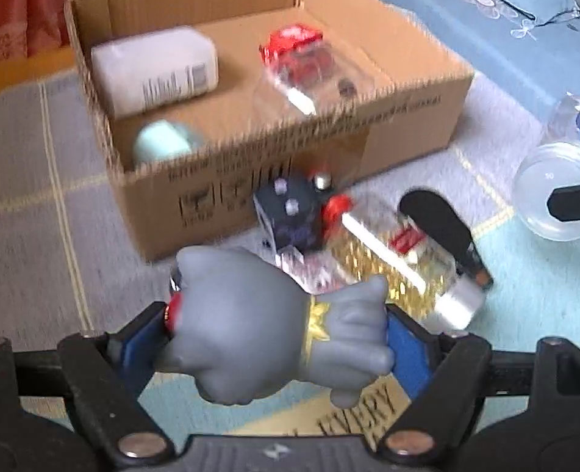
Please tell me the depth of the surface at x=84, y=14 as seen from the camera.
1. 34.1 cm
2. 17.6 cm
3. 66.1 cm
1
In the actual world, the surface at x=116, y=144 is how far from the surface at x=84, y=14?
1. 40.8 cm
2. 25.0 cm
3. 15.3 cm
3
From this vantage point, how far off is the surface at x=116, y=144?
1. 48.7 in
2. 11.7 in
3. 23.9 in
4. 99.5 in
2
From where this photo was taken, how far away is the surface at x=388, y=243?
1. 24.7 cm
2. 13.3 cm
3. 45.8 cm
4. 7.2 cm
1
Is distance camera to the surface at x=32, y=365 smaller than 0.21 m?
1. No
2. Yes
2
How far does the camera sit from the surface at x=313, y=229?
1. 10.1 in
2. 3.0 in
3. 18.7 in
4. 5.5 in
1
